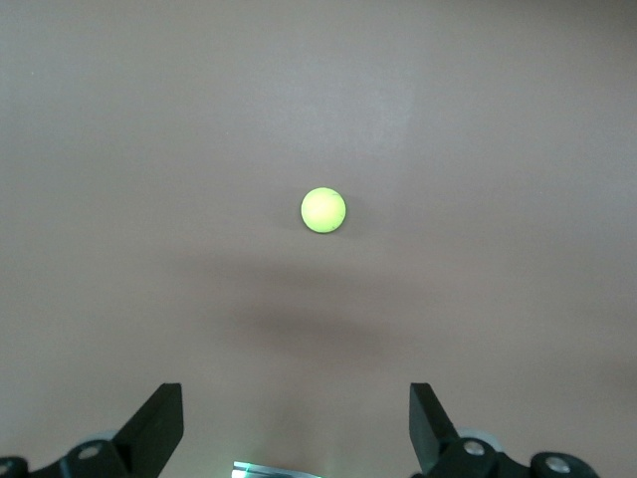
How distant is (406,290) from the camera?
620 mm

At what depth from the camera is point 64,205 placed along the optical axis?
0.610m

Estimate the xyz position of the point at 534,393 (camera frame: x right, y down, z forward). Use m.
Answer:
(0.359, 0.253, 0.644)

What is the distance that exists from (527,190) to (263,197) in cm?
40.6

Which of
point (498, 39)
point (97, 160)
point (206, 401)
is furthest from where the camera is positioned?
point (206, 401)

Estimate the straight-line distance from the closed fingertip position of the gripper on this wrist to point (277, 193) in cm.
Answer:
46.0

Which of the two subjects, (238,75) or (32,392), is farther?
(32,392)

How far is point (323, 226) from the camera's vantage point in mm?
565

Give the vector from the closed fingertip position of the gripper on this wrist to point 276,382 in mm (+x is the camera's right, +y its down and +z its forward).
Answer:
(-67, 174, 488)

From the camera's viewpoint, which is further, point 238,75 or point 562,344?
point 562,344

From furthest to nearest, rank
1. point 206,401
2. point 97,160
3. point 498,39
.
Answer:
point 206,401, point 97,160, point 498,39

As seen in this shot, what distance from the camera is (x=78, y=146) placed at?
594mm

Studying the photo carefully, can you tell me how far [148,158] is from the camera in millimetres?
594

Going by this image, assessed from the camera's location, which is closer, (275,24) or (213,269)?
(275,24)

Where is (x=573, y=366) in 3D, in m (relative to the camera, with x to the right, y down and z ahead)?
(0.418, 0.205, 0.634)

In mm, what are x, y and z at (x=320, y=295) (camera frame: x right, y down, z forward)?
(-1, 84, 625)

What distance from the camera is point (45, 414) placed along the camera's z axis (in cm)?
67.6

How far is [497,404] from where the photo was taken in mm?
649

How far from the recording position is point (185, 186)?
0.600 meters

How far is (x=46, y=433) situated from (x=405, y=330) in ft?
2.168

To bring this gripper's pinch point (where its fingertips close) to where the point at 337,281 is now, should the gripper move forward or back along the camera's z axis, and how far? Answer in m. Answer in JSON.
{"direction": "forward", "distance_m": 0.456}

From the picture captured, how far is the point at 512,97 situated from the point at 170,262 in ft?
1.912

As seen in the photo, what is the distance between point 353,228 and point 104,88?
0.435 m

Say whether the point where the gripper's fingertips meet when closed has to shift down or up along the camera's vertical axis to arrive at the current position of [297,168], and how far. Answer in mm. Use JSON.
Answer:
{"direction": "up", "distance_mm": 176}

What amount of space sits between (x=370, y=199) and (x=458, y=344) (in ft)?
0.915

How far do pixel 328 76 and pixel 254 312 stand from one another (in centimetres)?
38.5

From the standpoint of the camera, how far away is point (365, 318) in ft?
2.065
